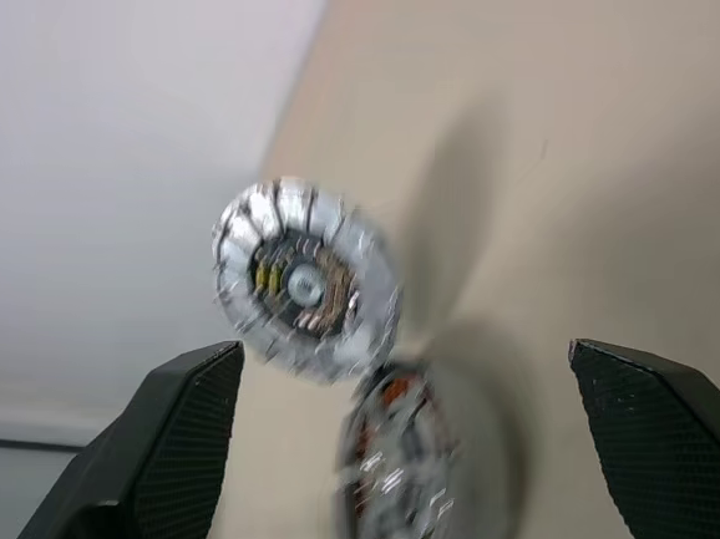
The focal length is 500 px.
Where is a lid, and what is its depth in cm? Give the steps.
Pixel: (303, 273)
Opposite edges: (279, 180), (331, 381)
Apparent size = √((331 - 279)² + (381 - 180)²) = 208 px
True size ≈ 9.5 cm
Depth = focal length · true size / apparent size = 500 · 9.5 / 208 = 22.8 cm
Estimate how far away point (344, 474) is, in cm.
23.0
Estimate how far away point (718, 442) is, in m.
0.064
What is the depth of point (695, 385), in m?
0.074
